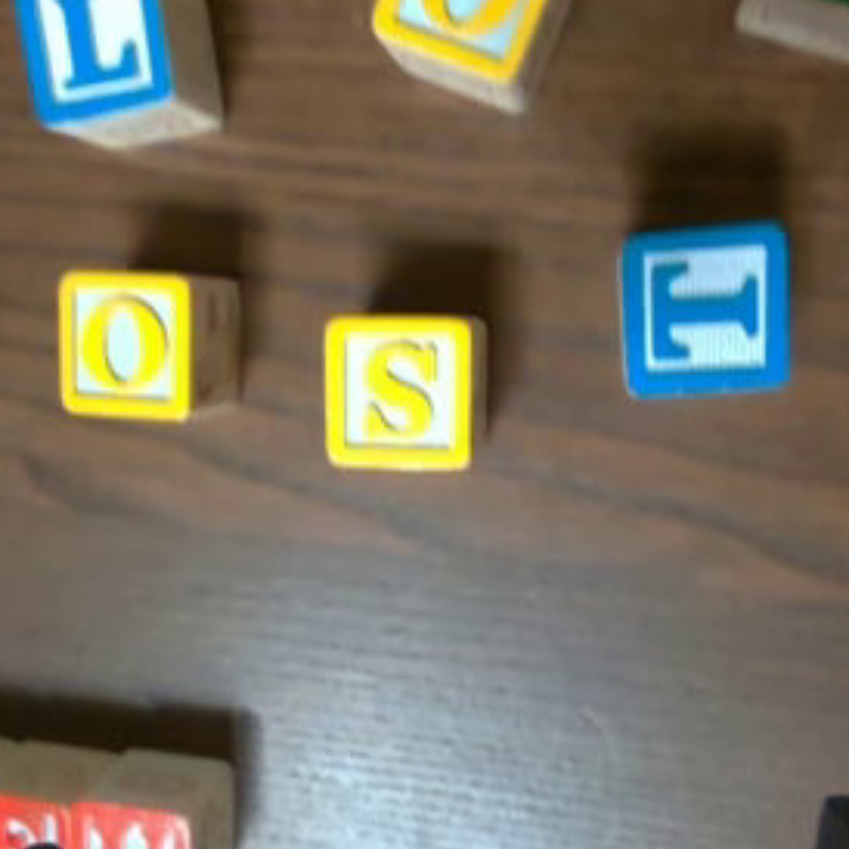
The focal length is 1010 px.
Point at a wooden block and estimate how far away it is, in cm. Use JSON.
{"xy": [147, 323], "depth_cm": 21.1}
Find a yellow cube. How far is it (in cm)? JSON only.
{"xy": [407, 360], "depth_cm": 20.3}
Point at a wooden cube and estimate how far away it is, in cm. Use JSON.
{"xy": [469, 35], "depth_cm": 18.8}
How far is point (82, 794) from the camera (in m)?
0.247
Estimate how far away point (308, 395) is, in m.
0.239
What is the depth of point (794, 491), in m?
0.223
